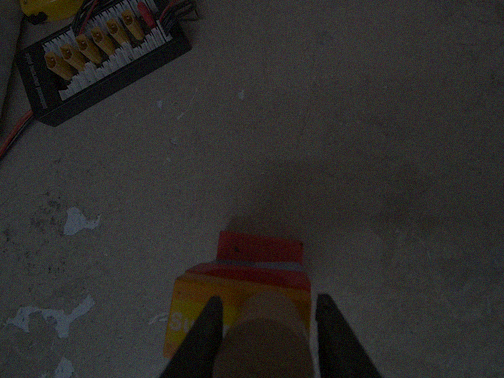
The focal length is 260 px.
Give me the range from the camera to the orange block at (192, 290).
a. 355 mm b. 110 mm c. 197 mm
b
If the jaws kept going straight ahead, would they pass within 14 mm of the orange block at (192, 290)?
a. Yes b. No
b
